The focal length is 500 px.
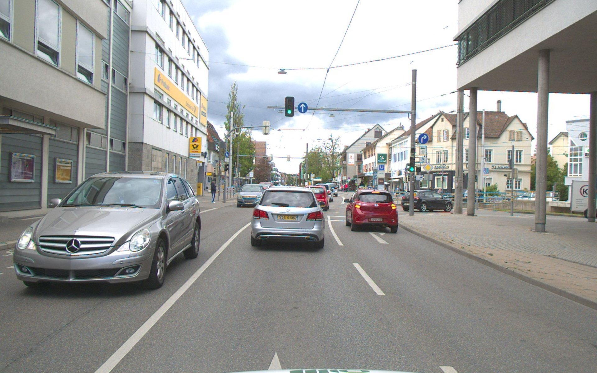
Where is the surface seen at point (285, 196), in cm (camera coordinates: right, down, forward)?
(-42, 28, 1151)

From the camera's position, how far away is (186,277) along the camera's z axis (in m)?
8.15

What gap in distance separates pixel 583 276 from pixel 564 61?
15.0 metres

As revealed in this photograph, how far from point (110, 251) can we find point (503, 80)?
23320mm

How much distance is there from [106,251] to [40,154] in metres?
14.4

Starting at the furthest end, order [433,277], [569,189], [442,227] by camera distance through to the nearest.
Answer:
1. [569,189]
2. [442,227]
3. [433,277]

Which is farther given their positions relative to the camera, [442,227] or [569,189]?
[569,189]

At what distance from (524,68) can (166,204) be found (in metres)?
20.0

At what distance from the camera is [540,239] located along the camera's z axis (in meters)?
17.1

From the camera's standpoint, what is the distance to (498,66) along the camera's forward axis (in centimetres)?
2291

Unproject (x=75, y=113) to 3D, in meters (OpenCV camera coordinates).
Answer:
(-9.13, -2.67, 20.15)

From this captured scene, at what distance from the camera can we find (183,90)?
4132cm

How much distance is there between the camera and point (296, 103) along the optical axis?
2754 centimetres

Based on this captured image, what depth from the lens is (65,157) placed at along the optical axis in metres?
21.4

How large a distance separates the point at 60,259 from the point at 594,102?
28919 millimetres

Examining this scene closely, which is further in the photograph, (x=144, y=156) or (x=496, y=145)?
(x=496, y=145)

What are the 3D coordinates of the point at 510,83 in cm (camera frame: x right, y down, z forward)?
(1083, -500, 2628)

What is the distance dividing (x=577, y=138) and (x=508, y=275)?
194ft

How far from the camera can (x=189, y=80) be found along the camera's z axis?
44123 mm

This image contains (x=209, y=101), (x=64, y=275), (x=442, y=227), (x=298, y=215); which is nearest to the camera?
(x=64, y=275)

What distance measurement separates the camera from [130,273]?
22.8 feet

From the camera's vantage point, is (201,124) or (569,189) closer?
(569,189)

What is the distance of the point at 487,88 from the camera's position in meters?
27.8
